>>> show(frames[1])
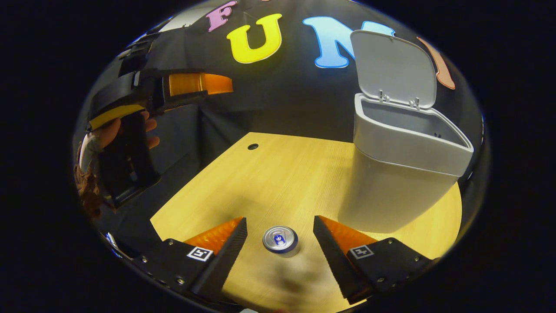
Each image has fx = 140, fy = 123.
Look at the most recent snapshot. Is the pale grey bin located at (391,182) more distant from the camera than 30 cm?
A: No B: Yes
A
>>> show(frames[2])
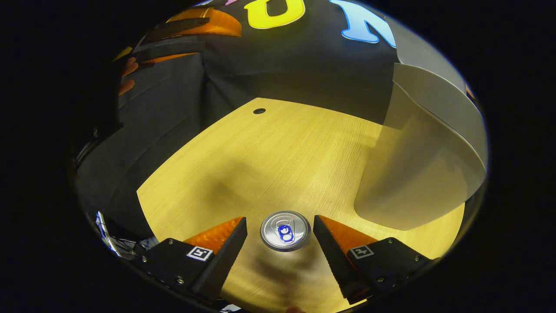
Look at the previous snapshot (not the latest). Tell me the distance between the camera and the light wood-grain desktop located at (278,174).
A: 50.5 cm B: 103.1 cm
A
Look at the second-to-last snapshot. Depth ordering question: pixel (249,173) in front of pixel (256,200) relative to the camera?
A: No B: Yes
A
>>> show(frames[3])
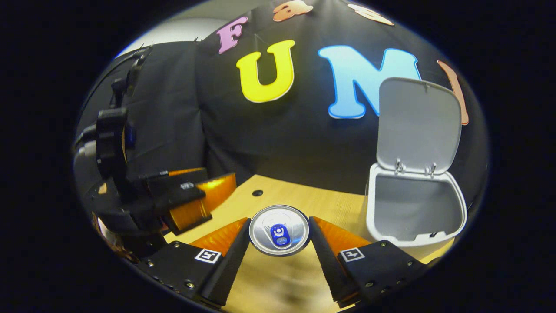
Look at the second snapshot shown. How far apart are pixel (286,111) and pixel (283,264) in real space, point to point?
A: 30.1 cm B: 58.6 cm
B
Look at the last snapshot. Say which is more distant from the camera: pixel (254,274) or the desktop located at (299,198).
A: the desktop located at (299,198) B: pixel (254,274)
A
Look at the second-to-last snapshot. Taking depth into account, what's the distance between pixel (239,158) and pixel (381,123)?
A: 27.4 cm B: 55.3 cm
B
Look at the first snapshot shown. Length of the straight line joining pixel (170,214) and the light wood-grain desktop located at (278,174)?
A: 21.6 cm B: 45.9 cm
B
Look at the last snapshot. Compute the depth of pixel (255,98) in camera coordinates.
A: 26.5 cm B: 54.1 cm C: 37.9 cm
B
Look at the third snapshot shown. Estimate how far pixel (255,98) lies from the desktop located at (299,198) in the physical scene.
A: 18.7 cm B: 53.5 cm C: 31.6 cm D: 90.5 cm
B
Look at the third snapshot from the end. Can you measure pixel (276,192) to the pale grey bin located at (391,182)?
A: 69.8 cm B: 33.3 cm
B
